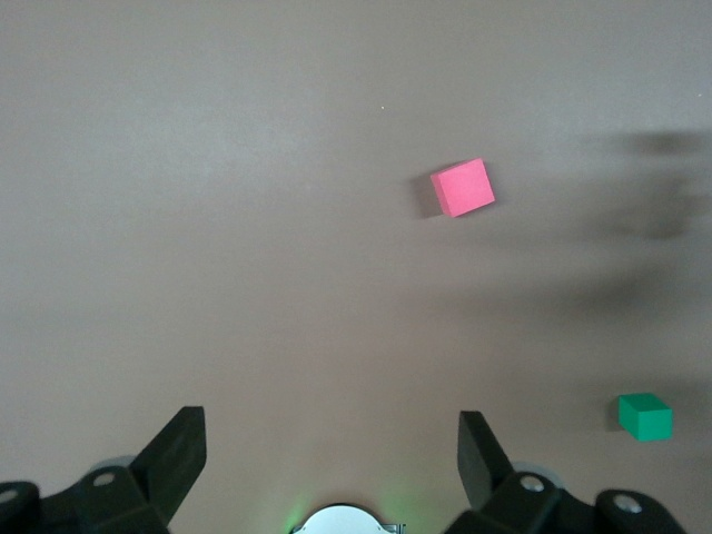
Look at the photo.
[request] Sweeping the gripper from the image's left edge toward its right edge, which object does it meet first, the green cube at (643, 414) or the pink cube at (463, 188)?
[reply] The pink cube.
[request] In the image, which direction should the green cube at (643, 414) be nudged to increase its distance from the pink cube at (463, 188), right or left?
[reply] Right.
